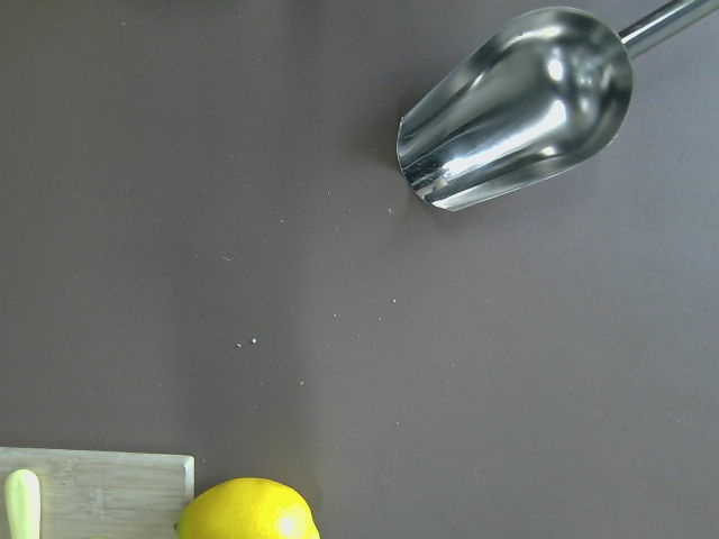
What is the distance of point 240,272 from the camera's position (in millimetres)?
363

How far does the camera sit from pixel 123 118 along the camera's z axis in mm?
357

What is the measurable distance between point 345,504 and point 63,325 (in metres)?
0.237

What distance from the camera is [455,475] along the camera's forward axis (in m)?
0.370

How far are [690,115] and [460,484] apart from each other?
302 mm

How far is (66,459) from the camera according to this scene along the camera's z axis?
362 mm

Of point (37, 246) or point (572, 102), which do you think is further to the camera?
point (37, 246)

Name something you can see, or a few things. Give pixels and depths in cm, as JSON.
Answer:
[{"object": "metal scoop", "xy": [518, 107], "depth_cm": 32.5}]

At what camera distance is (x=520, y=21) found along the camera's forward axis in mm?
316

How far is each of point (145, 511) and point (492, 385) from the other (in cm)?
25.9

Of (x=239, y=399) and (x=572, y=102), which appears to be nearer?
(x=572, y=102)

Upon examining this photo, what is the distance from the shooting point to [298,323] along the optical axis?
36.4 centimetres

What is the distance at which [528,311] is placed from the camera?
1.189 feet

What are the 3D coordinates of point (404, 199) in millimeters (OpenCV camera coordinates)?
(30, -47, 358)

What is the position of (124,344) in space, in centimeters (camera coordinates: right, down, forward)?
(-16.7, 5.4, 36.6)

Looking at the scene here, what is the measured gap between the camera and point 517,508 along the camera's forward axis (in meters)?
0.371

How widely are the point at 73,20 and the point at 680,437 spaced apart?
51.2cm
